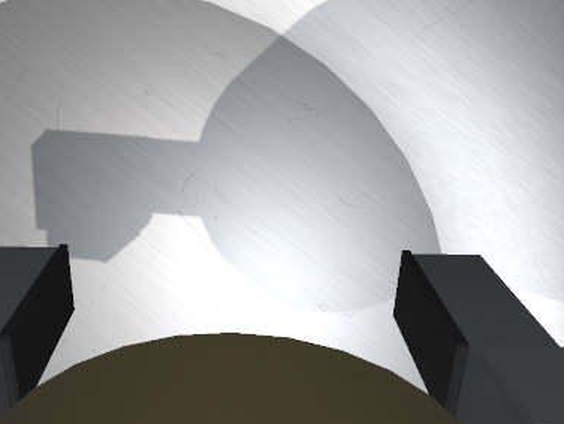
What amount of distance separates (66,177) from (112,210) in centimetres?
1.3

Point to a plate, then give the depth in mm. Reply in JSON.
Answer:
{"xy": [225, 66], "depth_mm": 104}

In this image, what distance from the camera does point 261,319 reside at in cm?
12.5

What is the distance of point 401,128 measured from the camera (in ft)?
0.351

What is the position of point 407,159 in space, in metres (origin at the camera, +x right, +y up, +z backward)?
(0.027, 0.012, -0.110)

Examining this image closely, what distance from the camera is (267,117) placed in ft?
0.352

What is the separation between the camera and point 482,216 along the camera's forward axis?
0.112 metres

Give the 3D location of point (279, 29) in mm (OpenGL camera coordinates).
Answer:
(-1, 37, -101)

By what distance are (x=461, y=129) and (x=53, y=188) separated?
0.090 metres

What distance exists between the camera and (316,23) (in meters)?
0.099

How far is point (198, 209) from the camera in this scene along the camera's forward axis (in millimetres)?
115

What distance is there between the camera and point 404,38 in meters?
0.097

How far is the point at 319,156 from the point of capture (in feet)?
0.362

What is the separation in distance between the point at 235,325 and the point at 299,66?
0.208ft
